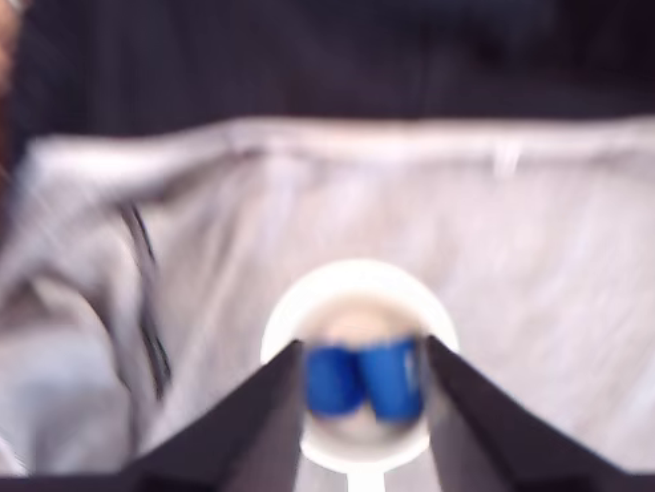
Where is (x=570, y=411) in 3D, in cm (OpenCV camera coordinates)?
(11.6, 7.9, 29.0)

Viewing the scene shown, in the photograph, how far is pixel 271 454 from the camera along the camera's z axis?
0.102m

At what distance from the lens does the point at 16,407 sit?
25.9cm

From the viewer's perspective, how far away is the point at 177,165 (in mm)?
297

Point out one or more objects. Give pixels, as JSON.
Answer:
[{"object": "green coffee cup", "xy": [360, 287]}, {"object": "blue coffee capsule", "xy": [368, 378]}]

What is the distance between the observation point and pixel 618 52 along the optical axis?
27.6cm

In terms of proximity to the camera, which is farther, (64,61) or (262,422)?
(64,61)

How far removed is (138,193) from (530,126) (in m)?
0.199

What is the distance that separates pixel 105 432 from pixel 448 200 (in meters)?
0.201

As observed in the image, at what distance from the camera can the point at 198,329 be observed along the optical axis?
0.295 m

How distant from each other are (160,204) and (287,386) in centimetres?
20.6

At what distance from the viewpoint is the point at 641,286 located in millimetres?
295

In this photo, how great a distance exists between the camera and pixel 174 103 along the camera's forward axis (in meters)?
0.280

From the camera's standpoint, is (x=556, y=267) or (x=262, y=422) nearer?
(x=262, y=422)

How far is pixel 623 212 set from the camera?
30.0cm

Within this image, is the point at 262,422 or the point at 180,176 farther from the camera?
the point at 180,176

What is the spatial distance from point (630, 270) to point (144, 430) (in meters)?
0.245

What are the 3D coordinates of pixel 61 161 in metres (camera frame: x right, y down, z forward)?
(-0.121, -0.039, 0.275)
